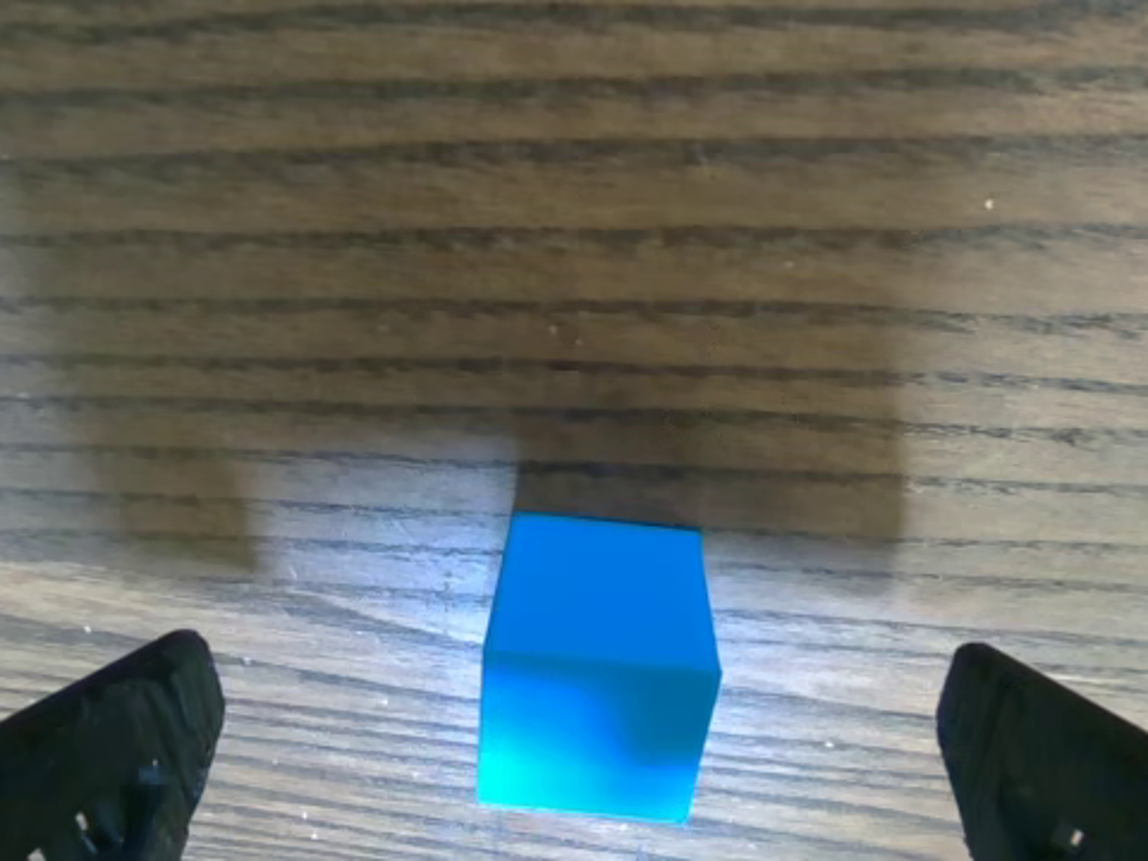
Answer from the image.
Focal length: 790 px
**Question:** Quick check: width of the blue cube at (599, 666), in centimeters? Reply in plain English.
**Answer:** Edge to edge, the blue cube at (599, 666) spans 2.6cm.

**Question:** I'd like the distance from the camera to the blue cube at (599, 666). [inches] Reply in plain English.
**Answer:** In this image, the depth of the blue cube at (599, 666) is roughly 3.3in.

